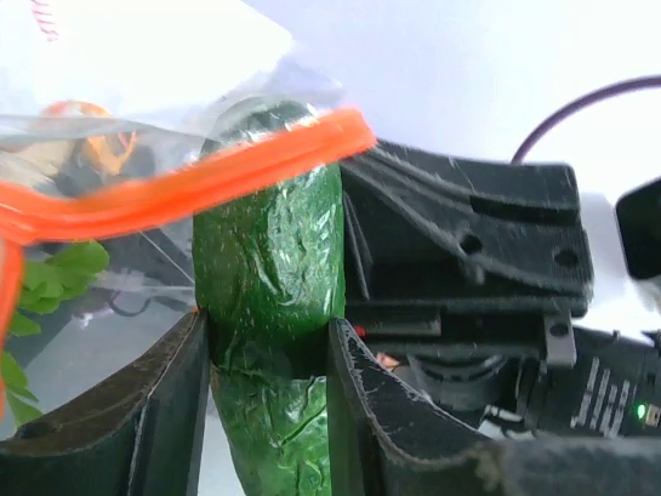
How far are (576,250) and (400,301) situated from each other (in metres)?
0.071

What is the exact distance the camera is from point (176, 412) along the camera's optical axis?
0.315 ft

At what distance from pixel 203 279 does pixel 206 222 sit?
0.017 metres

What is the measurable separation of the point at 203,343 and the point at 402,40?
1.781 feet

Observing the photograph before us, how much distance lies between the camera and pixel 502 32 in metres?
0.560

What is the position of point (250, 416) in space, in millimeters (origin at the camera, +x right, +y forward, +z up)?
(-22, 144, -46)

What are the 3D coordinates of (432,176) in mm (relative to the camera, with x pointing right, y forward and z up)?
(38, 198, 27)

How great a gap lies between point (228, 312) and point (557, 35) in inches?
21.45

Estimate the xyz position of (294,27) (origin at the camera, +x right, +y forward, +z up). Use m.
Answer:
(-0.044, 0.606, 0.259)

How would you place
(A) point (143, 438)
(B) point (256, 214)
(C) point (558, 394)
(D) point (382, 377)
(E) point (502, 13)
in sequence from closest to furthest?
(A) point (143, 438) → (D) point (382, 377) → (B) point (256, 214) → (C) point (558, 394) → (E) point (502, 13)

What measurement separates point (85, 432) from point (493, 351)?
0.584ft

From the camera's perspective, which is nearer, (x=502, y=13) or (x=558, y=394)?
(x=558, y=394)

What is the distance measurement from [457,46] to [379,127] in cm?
13.1

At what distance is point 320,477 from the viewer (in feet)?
0.509

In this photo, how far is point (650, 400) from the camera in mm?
250

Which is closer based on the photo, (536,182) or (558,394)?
(536,182)

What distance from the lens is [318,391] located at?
0.480 feet

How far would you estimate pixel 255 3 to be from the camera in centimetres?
60.0

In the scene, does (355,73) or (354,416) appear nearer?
(354,416)

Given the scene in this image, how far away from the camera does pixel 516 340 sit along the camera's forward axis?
21.2cm

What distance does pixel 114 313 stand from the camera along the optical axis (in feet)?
1.764

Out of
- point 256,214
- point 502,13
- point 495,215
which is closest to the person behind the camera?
point 256,214

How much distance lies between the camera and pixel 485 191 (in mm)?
203
